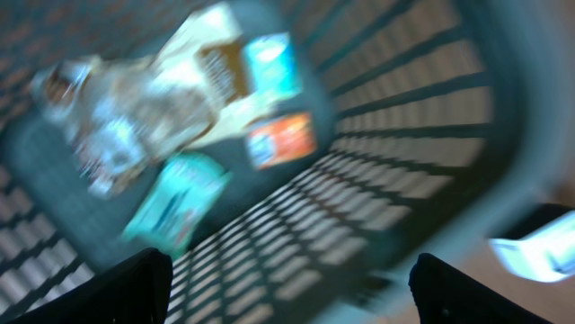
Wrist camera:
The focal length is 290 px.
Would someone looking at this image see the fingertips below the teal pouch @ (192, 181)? yes
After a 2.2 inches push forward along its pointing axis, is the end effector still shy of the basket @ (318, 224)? yes
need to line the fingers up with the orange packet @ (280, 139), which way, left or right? left
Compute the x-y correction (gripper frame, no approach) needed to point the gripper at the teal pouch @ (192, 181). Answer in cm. 11 centimeters to the left and 9 centimeters down
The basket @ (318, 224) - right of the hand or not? yes
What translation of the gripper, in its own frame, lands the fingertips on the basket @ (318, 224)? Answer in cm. 2 centimeters to the right, 8 centimeters down and 12 centimeters forward
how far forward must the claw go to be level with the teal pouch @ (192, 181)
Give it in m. 0.22 meters
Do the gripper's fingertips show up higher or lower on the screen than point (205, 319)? higher
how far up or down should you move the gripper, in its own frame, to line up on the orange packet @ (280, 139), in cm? 6 centimeters down
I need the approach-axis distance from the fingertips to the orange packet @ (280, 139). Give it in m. 0.27 meters
